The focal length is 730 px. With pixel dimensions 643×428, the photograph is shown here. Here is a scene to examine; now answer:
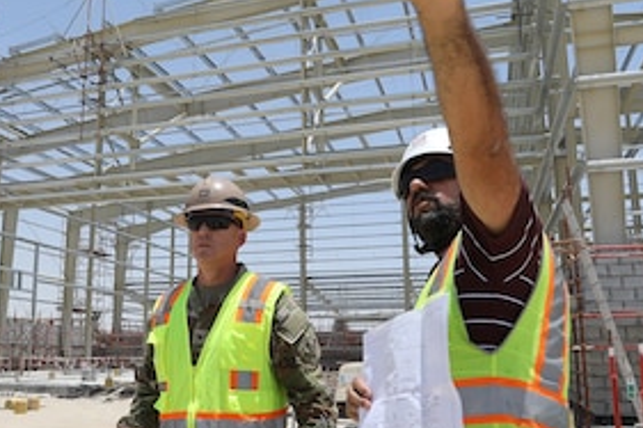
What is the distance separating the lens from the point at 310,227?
2815 cm

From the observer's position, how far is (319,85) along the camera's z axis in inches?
717

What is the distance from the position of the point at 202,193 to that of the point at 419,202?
148cm

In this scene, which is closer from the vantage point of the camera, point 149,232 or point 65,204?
point 65,204

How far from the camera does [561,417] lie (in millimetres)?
1655

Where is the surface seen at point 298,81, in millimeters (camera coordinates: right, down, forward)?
(-609, -3305, 18307)

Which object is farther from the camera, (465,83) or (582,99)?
(582,99)

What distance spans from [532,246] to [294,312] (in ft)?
5.25

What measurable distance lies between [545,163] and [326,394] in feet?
46.7

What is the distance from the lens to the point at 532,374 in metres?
1.62

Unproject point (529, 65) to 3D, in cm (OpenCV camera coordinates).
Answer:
(482, -349, 1774)

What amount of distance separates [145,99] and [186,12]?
10.6ft

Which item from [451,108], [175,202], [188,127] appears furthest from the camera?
[175,202]

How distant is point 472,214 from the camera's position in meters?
1.57

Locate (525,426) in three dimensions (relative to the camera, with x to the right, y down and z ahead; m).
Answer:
(0.43, 0.45, 1.60)

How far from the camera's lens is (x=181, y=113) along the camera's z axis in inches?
846

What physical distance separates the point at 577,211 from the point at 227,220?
12.1 metres

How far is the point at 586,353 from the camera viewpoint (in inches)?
431

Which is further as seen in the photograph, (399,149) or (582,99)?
(399,149)

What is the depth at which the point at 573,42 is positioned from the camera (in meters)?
12.6

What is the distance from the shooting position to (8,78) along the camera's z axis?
71.2 ft

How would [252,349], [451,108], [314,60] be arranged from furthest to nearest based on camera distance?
[314,60] > [252,349] > [451,108]

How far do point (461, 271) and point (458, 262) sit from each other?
0.08 feet
